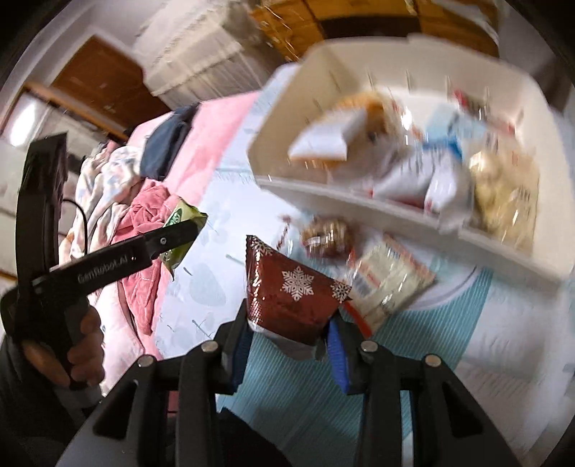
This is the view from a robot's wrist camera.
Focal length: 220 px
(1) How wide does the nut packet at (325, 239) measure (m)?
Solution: 0.056m
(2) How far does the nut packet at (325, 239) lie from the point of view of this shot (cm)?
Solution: 21.4cm
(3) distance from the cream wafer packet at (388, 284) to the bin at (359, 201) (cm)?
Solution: 8.7cm
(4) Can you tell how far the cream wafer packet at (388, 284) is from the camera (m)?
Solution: 0.188m
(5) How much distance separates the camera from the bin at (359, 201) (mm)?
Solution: 151mm
